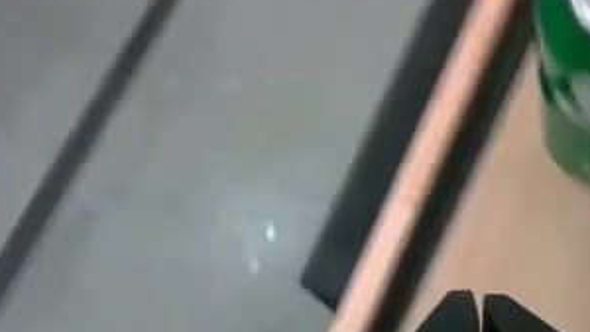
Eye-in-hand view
range offset the point at (x=388, y=6) behind the point at (x=335, y=297): 2.2 ft.
range offset the point at (x=118, y=238) behind the point at (x=408, y=120): 2.2 ft.
the point at (x=111, y=250) depth (from camera): 4.6 ft.
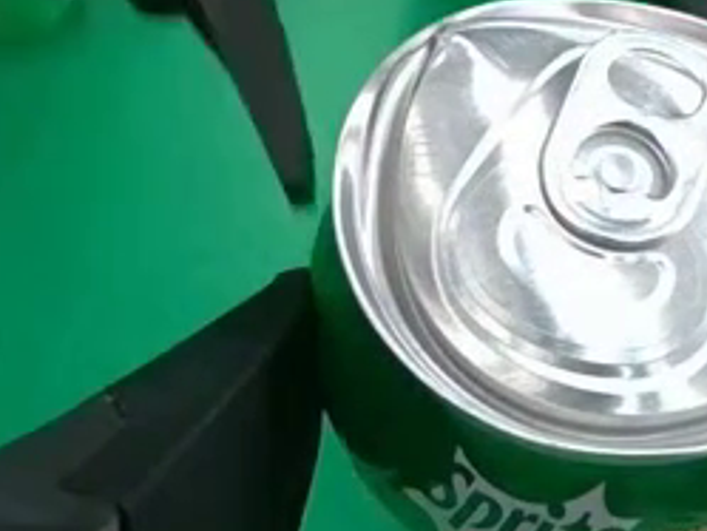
the point at (x=546, y=95) depth (from camera): 0.3 ft.
